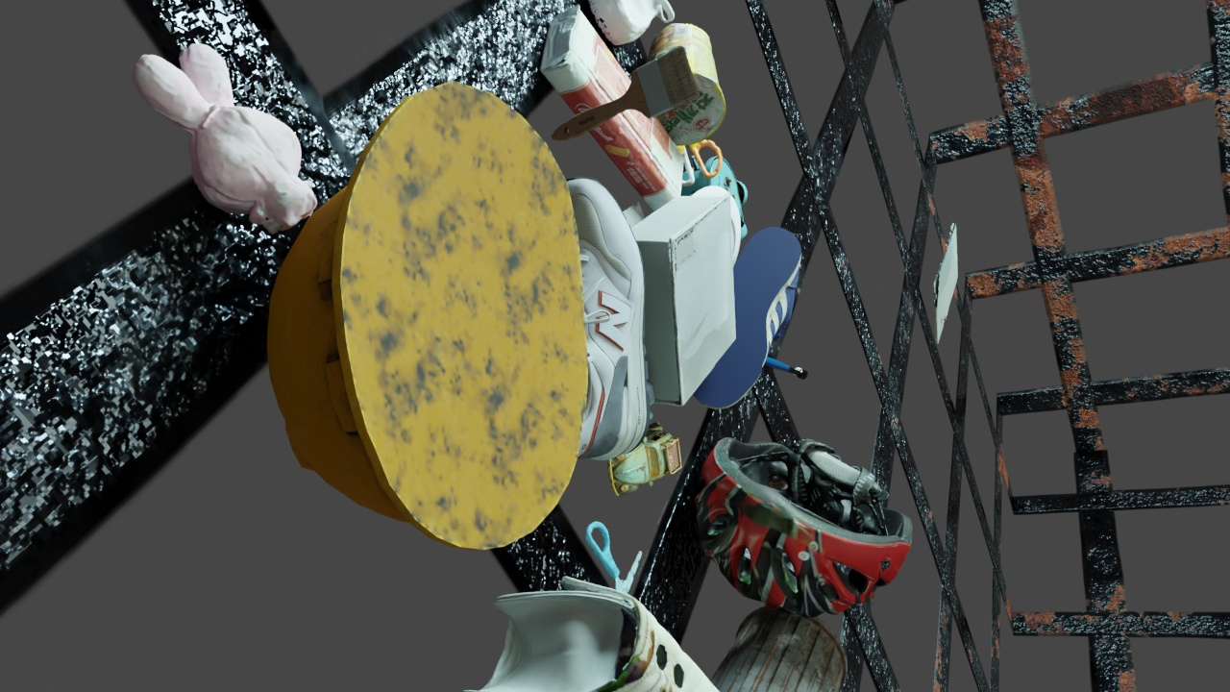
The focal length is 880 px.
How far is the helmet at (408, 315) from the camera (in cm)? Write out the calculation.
Opposite edges: (449, 82), (449, 546)
Actual size parallel to the image plane ≈ 26.8 cm
Apparent size = 546 − 82 = 464 px
Depth = focal length × actual size ÷ apparent size = 880 × 26.8 ÷ 464 = 50.8 cm
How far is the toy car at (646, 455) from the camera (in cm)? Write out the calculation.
Opposite edges: (609, 475), (680, 442)
Actual size parallel to the image plane ≈ 7.3 cm
Apparent size = √((680 − 609)² + (475 − 442)²) = 78 px
Depth = focal length × actual size ÷ apparent size = 880 × 7.3 ÷ 78 = 82.4 cm
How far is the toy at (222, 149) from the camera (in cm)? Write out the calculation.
Opposite edges: (181, 52), (288, 229)
Actual size parallel to the image plane ≈ 11.2 cm
Apparent size = √((288 − 181)² + (229 − 52)²) = 207 px
Depth = focal length × actual size ÷ apparent size = 880 × 11.2 ÷ 207 = 47.6 cm
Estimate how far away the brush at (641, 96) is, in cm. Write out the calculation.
Opposite edges: (551, 138), (690, 66)
Actual size parallel to the image plane ≈ 13.6 cm
Apparent size = √((690 − 551)² + (138 − 66)²) = 157 px
Depth = focal length × actual size ÷ apparent size = 880 × 13.6 ÷ 157 = 76.2 cm
